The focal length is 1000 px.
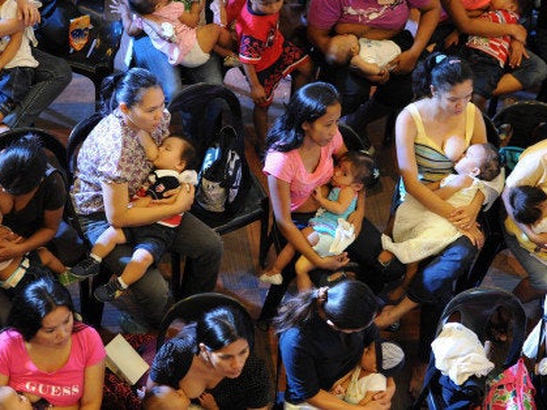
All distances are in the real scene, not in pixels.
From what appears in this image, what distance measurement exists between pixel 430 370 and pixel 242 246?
136cm

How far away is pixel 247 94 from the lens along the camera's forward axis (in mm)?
5635

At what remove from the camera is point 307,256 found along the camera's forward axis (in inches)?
162

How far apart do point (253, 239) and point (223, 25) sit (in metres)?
1.05

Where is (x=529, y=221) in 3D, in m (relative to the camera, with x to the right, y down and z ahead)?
(1.06, 0.07, 4.19)

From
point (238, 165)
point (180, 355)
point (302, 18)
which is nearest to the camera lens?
point (180, 355)

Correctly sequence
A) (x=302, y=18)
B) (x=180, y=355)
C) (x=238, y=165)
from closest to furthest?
(x=180, y=355) → (x=238, y=165) → (x=302, y=18)

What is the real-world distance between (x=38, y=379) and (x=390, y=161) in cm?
263

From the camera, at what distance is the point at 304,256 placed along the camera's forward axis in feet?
13.6

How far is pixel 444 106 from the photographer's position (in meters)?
4.22

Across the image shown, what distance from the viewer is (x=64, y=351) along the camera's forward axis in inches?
132

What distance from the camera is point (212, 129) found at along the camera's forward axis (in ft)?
14.3

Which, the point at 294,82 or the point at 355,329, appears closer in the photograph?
the point at 355,329

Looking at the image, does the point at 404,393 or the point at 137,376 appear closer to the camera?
the point at 137,376

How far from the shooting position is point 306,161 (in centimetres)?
407

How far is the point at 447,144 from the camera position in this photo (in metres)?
4.31

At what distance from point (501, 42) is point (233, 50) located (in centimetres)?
138

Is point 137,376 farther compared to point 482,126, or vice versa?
point 482,126

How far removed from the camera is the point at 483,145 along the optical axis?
4.26 meters

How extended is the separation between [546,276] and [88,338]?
1997mm

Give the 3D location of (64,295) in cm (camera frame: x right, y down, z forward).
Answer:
(-68, 30, 326)

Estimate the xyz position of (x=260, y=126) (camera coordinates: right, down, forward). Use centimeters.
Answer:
(-7, -41, 515)

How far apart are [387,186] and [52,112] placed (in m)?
1.81
